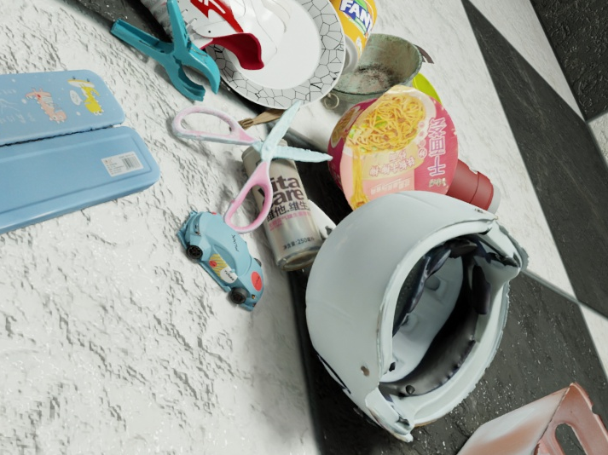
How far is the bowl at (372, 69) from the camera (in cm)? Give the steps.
Opposite edges: (396, 36), (340, 111)
Actual span ≈ 13.8 cm
Span in pixels = √((396 - 340)² + (111 - 36)²) = 94 px
Focal length ≈ 780 px
Distance from the camera = focal length × actual span / span in pixels = 780 × 13.8 / 94 = 114.5 cm
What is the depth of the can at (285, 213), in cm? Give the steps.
Opposite edges: (252, 147), (297, 269)
Actual span ≈ 13.9 cm
Span in pixels = √((297 - 252)² + (269 - 147)²) = 130 px
Distance from the camera = focal length × actual span / span in pixels = 780 × 13.9 / 130 = 83.4 cm
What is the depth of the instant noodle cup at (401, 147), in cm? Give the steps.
Opposite edges: (328, 147), (458, 147)
Actual span ≈ 16.9 cm
Span in pixels = 458 - 328 = 130 px
Distance from the camera = focal length × actual span / span in pixels = 780 × 16.9 / 130 = 101.4 cm
